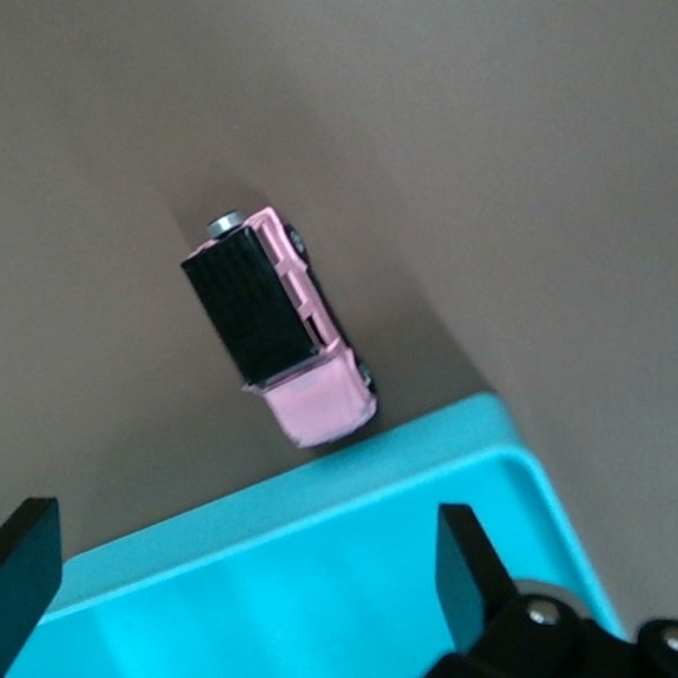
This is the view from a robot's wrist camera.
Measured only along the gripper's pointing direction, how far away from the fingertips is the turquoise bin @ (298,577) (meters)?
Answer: 0.201 meters
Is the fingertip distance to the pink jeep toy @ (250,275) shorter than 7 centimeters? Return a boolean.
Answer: false
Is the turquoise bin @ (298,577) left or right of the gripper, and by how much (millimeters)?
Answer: 14 millimeters to the right
